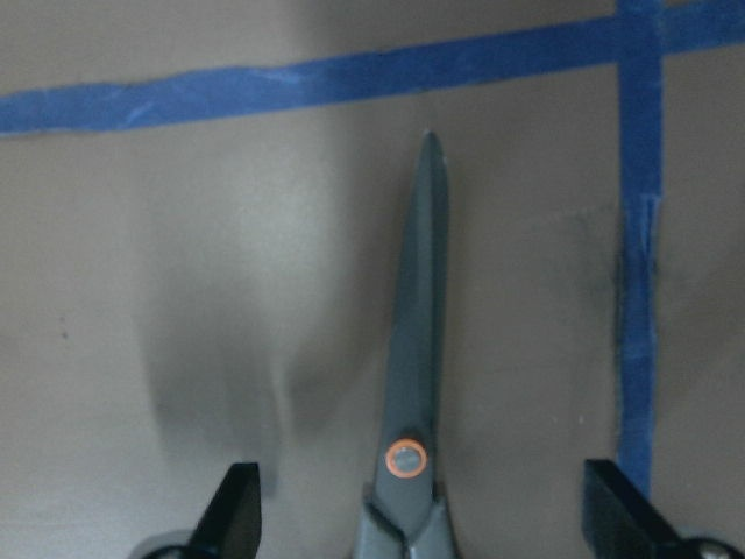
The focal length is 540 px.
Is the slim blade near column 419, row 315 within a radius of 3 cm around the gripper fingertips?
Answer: no
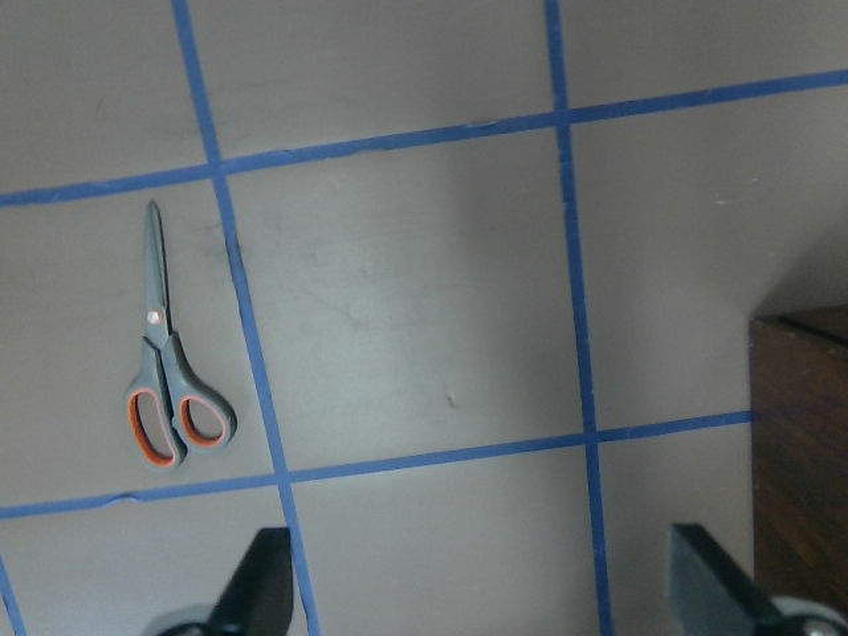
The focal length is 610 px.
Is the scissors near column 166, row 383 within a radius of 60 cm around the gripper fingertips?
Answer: yes
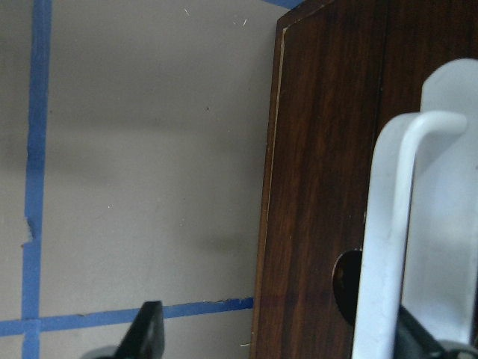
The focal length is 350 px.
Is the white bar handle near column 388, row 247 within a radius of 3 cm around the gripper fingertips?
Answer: no
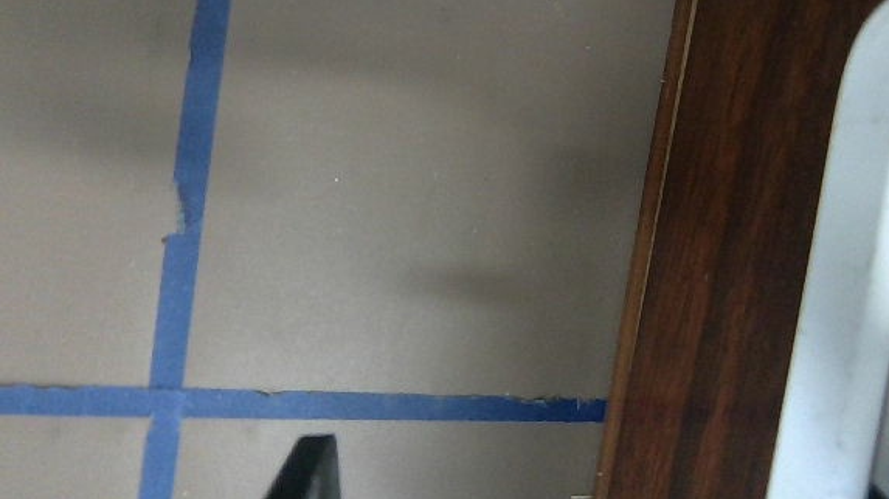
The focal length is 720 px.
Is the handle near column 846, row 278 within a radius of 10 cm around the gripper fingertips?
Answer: yes
